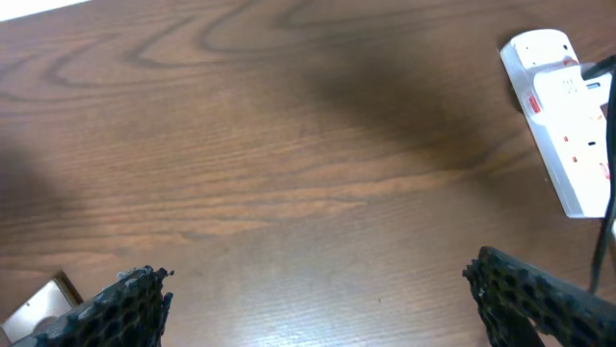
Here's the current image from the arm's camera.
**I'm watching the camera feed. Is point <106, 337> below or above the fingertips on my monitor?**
below

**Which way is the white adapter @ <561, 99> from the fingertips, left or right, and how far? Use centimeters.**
right by 24.6 cm

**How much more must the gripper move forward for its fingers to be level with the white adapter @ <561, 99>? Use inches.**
approx. 9.1 in

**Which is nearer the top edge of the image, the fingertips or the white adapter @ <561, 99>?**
the white adapter @ <561, 99>

